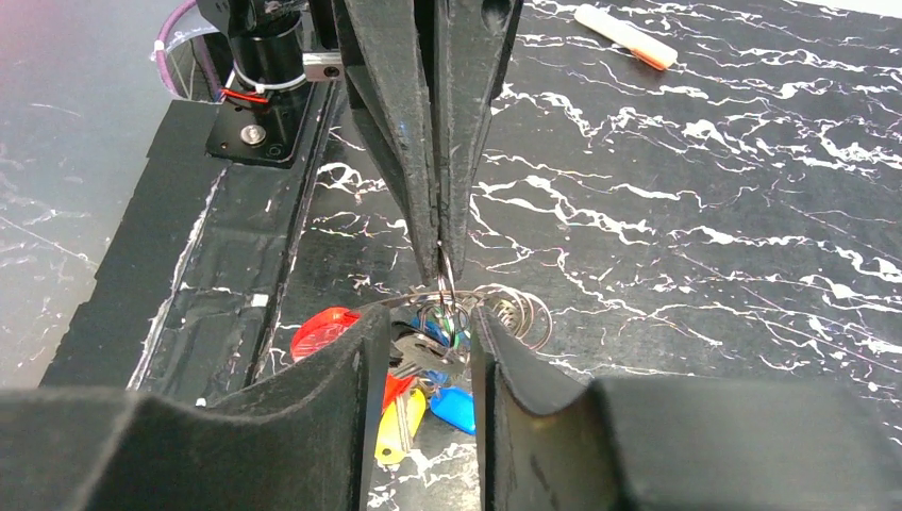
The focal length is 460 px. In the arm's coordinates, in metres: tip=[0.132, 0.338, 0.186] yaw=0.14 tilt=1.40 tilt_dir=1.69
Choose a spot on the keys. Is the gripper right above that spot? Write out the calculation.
Keys: pixel (452, 410)
Going straight down, the gripper lands at: (424, 330)
Error right in the picture ≈ 0.029 m
Error up in the picture ≈ 0.005 m (measured parallel to the ground, though from here the point appears below the landing spot)
Picture right, in the arm's axes = (cos(yaw), sin(yaw)) = (cos(0.14), sin(0.14)) = (0.990, 0.140)
Picture up, in the arm's axes = (-sin(yaw), cos(yaw)) = (-0.140, 0.990)
Move = error right · picture right + error up · picture up = 0.029 · (0.990, 0.140) + 0.005 · (-0.140, 0.990) = (0.028, 0.009) m
New position = tip + move = (0.132, 0.338) + (0.028, 0.009) = (0.160, 0.347) m
Length of the move = √(0.028² + 0.009²) = 0.029 m
Lined up (within 0.02 m)? 0.029 ≥ 0.02, so no
